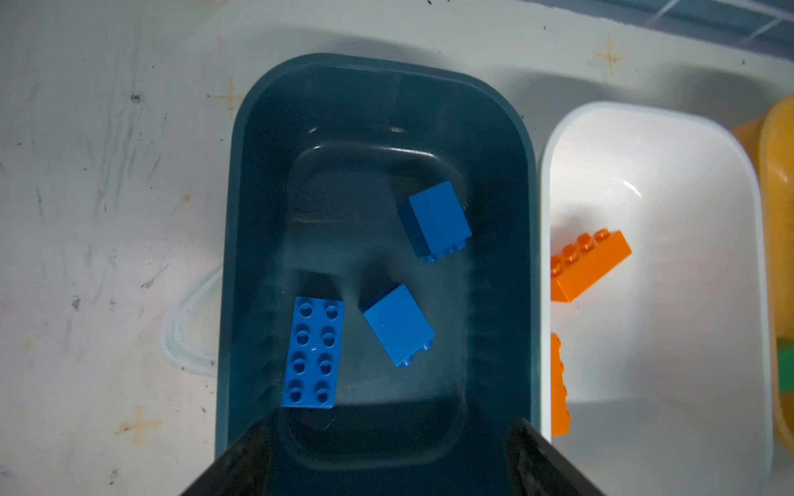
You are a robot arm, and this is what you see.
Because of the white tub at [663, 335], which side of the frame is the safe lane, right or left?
left
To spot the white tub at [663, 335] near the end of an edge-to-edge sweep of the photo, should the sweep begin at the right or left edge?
left
